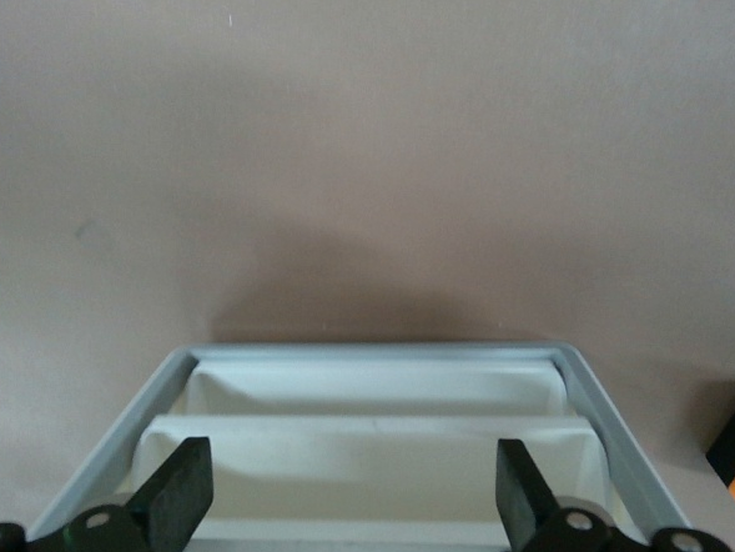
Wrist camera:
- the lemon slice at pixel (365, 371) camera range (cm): Not in frame
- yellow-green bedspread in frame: No
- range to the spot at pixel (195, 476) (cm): 13.8
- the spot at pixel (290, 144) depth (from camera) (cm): 30.1
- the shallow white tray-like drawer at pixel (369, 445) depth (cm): 27.1
